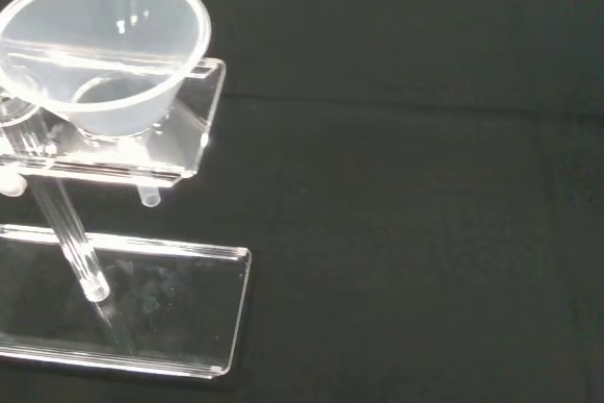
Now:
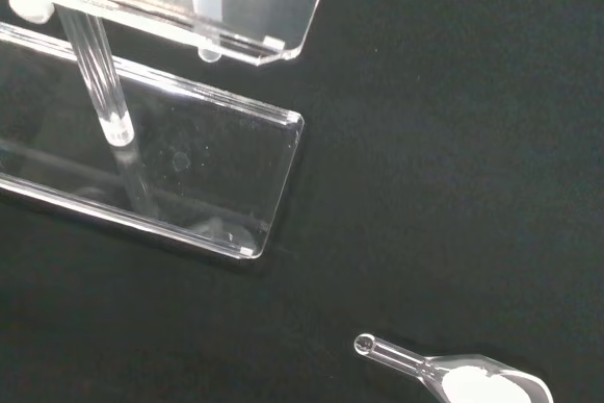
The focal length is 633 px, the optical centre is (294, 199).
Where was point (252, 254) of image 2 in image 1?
[221, 370]
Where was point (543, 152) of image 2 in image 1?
[457, 243]
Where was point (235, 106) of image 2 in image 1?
[192, 253]
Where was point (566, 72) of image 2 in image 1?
[462, 178]
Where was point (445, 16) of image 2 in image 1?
[356, 154]
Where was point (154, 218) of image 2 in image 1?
[132, 357]
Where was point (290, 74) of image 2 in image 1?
[236, 220]
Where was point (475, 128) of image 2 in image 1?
[396, 234]
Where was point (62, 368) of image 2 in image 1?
out of view
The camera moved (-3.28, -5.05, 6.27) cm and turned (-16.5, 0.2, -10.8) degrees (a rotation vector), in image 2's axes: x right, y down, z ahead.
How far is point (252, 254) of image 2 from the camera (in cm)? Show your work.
In image 1: (221, 370)
Lens distortion: small
With the camera's turn undone = (221, 370) rotated by (16.5, -0.2, 10.8) degrees = (208, 169)
Shift in y = 169 - 254 = -85 px
Pixels from centre = 169 - 199 = -30 px
Depth = (focal length * move down - pixels from centre * move ahead) / shift = (633 * (-5.05) - (-30) * 6.27) / (-85) = (-3196.65 - (-188.1)) / (-85) = -3008.55 / (-85) = 35.4 cm
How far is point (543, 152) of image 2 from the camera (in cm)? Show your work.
In image 1: (457, 243)
Lens distortion: small
With the camera's turn undone = (457, 243) rotated by (16.5, -0.2, 10.8) degrees = (463, 90)
Shift in x = 463 - 543 = -80 px
Pixels from centre = 463 - 294 = 169 px
Depth = (focal length * move right - pixels from centre * move ahead) / shift = (633 * (-3.28) - 169 * 6.27) / (-80) = (-2076.24 - 1059.63) / (-80) = -3135.87 / (-80) = 39.2 cm
